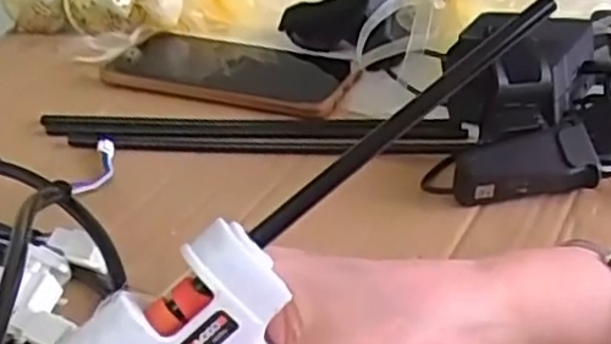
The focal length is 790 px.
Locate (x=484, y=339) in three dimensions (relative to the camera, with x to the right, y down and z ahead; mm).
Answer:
(57, 54, 246)

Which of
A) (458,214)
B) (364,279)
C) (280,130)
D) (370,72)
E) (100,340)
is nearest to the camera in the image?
(100,340)

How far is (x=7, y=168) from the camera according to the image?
47.6cm

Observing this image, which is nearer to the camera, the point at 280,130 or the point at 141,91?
the point at 280,130

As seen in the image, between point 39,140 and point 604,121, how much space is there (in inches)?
13.95

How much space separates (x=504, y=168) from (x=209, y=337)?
9.16 inches

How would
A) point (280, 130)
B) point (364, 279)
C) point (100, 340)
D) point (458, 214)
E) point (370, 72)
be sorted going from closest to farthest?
point (100, 340) < point (364, 279) < point (458, 214) < point (280, 130) < point (370, 72)

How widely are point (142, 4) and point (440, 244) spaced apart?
12.83 inches

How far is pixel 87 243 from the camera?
409 mm

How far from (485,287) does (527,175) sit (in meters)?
0.172

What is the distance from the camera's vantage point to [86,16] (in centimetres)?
63.0

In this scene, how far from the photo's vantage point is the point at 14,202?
0.462m

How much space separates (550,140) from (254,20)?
31.1cm

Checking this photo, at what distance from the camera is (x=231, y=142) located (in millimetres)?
501

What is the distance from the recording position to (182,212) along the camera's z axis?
454 millimetres

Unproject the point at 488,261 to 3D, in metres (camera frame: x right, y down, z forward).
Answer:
(0.063, 0.031, 0.266)

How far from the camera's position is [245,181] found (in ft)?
1.562

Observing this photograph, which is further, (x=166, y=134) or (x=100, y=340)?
(x=166, y=134)

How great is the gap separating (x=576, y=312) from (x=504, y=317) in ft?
0.098

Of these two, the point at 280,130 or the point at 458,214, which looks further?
the point at 280,130

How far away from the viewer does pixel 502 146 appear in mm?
416

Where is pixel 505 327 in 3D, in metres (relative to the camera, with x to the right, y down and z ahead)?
(0.065, 0.051, 0.251)

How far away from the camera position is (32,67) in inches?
24.30
